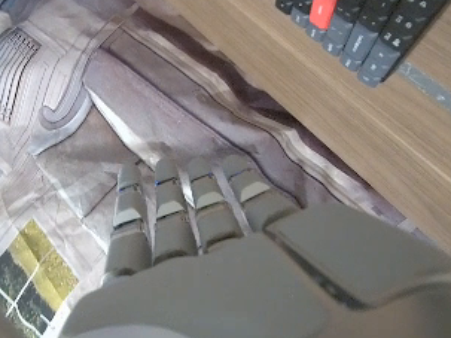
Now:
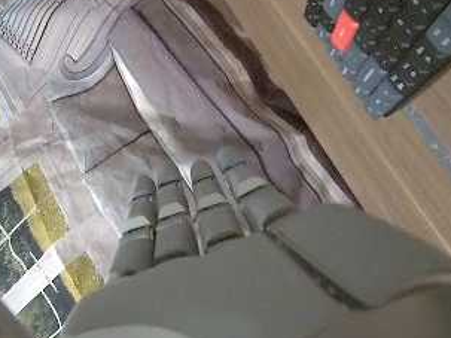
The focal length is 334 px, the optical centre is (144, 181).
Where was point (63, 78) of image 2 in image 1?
[44, 129]
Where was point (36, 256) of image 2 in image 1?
[48, 318]
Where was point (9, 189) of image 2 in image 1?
[8, 254]
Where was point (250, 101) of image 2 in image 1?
[234, 108]
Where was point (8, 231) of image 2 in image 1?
[13, 298]
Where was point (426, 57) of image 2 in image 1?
[420, 2]
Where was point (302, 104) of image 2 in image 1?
[287, 99]
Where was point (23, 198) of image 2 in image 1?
[24, 259]
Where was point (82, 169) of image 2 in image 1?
[80, 214]
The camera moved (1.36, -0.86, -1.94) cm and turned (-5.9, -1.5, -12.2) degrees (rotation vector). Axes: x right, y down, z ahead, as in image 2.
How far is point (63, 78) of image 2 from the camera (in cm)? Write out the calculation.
In image 1: (44, 129)
Lens distortion: small, but non-square pixels can throw off triangulation
Depth ≈ 71.2 cm
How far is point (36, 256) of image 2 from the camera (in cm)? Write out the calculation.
In image 1: (48, 318)
Lens distortion: small, but non-square pixels can throw off triangulation
Depth ≈ 60.2 cm
